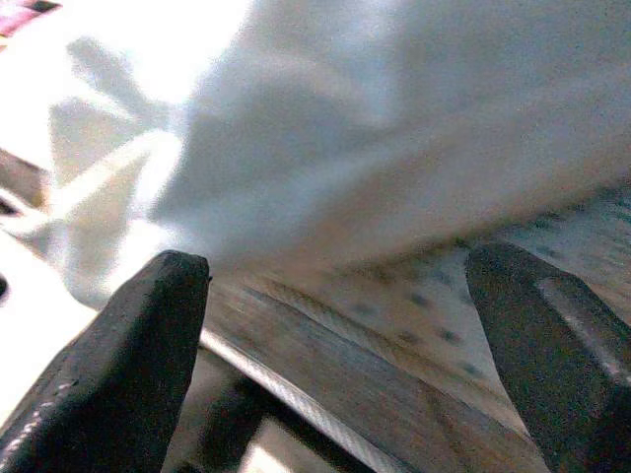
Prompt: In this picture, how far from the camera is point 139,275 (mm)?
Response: 80

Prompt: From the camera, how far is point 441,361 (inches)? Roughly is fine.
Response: 6

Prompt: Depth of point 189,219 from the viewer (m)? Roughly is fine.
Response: 0.10

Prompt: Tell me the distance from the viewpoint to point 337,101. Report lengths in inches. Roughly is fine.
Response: 4

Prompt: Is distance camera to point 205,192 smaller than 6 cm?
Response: No.

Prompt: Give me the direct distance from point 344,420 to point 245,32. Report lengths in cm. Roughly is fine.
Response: 17

